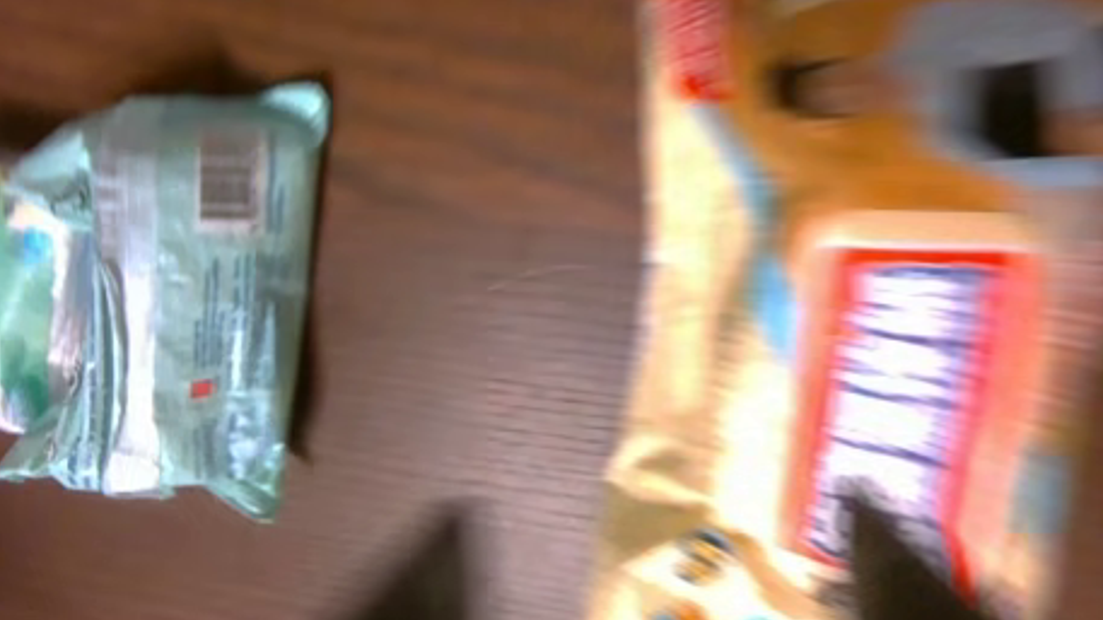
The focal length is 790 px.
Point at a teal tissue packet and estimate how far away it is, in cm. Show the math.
Location: (177, 177)
Opposite edges: (127, 492), (175, 97)
Apparent span = √((175 − 127)² + (492 − 97)²) = 398 px
True span ≈ 10.4 cm
Distance from the camera = focal length × true span / apparent span = 790 × 10.4 / 398 = 20.6 cm
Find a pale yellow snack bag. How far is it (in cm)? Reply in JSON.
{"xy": [918, 95], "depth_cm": 15.1}
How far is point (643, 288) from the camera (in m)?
0.215
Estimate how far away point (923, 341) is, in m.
0.157
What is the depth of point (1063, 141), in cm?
15.3
